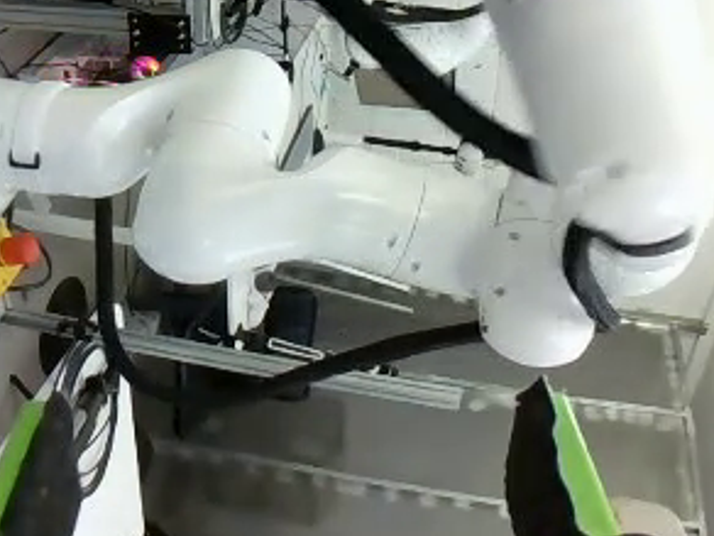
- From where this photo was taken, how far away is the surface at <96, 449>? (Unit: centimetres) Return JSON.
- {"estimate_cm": 126.7}
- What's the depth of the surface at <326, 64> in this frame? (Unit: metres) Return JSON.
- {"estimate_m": 2.707}
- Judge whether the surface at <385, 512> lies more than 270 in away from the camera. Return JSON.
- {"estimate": false}
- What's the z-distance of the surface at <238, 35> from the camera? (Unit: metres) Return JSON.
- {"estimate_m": 2.040}
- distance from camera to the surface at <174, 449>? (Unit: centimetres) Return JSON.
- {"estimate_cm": 338.4}
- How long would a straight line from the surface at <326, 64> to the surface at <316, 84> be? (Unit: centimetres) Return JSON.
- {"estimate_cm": 10.1}
